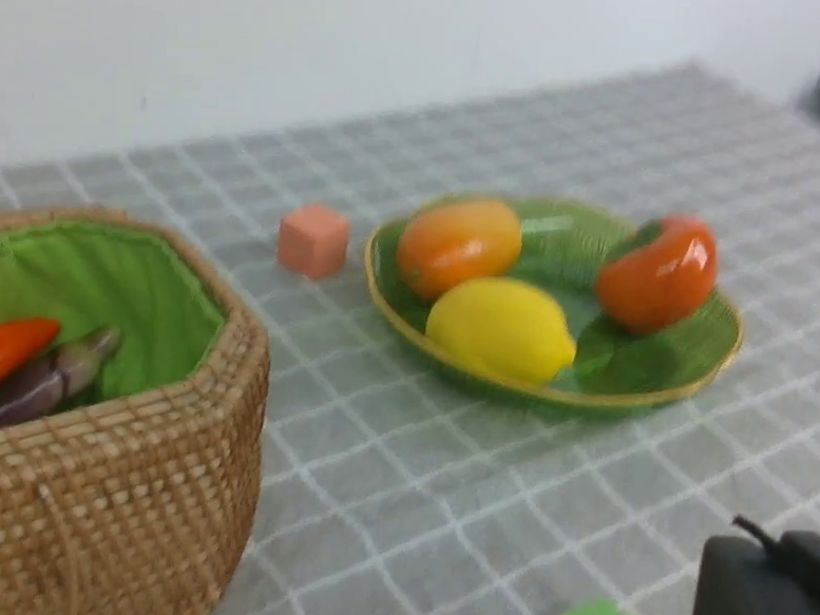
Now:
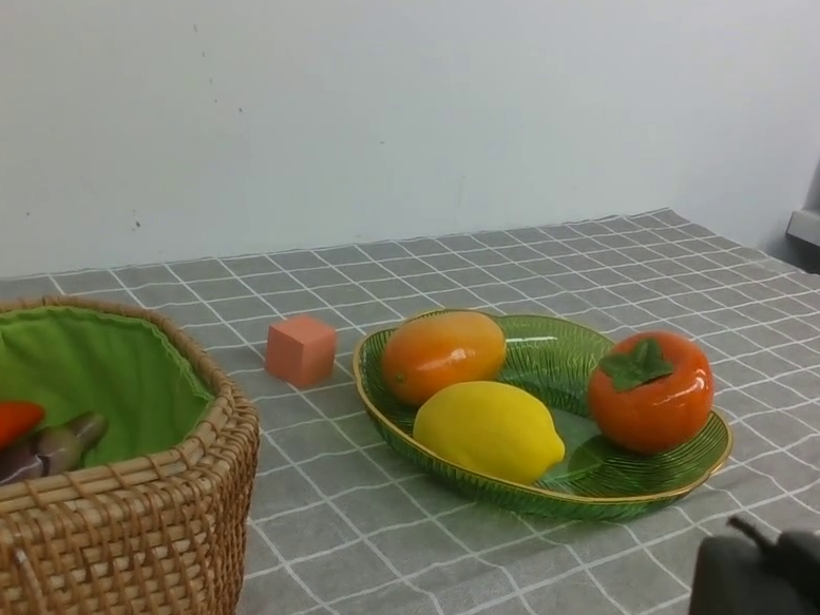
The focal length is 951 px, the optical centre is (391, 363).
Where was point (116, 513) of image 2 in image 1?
[133, 445]
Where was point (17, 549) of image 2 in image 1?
[40, 484]
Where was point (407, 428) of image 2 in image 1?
[420, 328]
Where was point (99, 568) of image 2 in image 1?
[120, 496]
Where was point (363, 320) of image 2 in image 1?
[377, 202]
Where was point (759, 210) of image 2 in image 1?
[792, 54]
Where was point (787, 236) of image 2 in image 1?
[819, 85]
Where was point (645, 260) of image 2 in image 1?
[667, 126]
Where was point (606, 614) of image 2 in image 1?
[610, 512]
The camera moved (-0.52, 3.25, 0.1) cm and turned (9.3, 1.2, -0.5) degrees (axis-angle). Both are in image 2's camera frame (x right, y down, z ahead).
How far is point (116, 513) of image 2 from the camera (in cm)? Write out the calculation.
Match in image 1: (133, 445)
Lens distortion: small
Corrected for the turn = (133, 445) rotated by (-9.3, -1.2, 0.5) degrees = (103, 603)
Parallax in y = 603 - 513 = 90 px
Pixels from centre = 603 - 363 = 240 px
Depth = (focal length · move down - pixels from centre · move ahead) / parallax = (951 · 3.25 - 240 · 0.1) / 90 = (3090.75 - 24) / 90 = 3066.75 / 90 = 34.1 cm
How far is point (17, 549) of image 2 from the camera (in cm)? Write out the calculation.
Match in image 1: (40, 484)
Lens distortion: small
Corrected for the turn = (40, 484) rotated by (-9.3, -1.2, 0.5) degrees = (3, 644)
Parallax in y = 644 - 549 = 95 px
Pixels from centre = 644 - 363 = 281 px
Depth = (focal length · move down - pixels from centre · move ahead) / parallax = (951 · 3.25 - 281 · 0.1) / 95 = (3090.75 - 28.1) / 95 = 3062.65 / 95 = 32.2 cm
